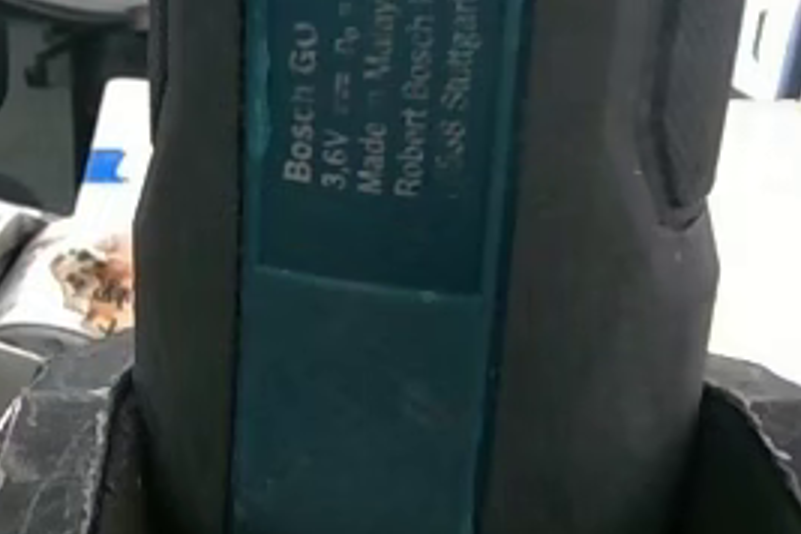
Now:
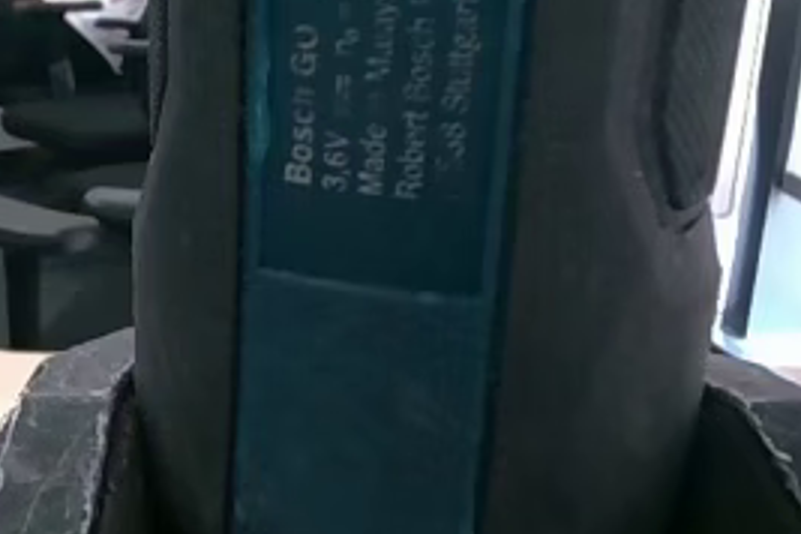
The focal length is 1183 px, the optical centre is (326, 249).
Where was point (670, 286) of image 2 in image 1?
on the gripper
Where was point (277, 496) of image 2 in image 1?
on the gripper
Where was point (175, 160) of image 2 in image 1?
on the gripper
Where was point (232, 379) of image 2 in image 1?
on the gripper
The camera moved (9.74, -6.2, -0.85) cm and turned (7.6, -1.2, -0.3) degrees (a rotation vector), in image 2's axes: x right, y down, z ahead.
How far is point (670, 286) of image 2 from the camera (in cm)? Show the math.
Same point in image 1: it moves with the camera, so can't triangulate
Estimated depth ≈ 6.6 cm
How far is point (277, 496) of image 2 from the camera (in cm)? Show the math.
Same point in image 1: it moves with the camera, so can't triangulate
Estimated depth ≈ 6.9 cm
